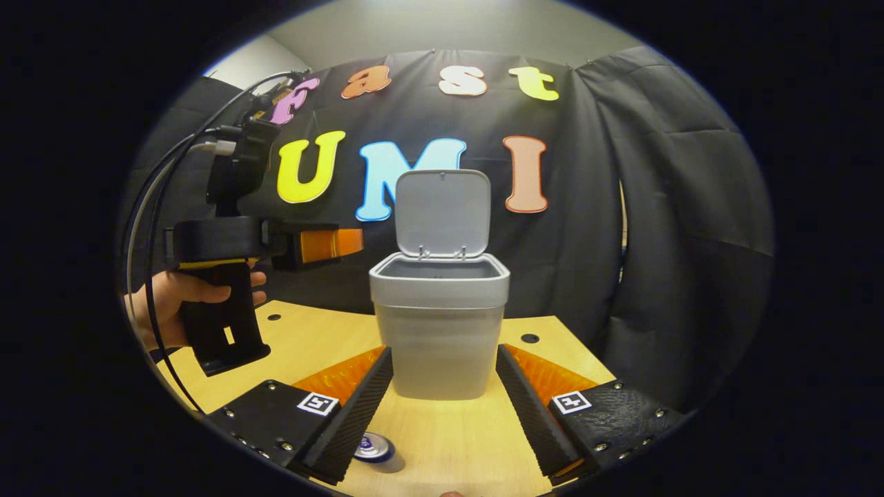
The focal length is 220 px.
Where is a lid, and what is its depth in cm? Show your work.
Location: (442, 210)
Edges: (395, 214), (490, 214)
Size in pixels = 490 - 395 = 95 px
Actual size ~ 19.2 cm
Distance = focal length * actual size / size in pixels = 220 * 19.2 / 95 = 44.5 cm
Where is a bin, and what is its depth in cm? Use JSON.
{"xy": [440, 331], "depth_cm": 28.1}
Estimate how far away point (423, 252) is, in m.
0.45
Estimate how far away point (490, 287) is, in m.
0.26
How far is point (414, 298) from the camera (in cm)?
26.5
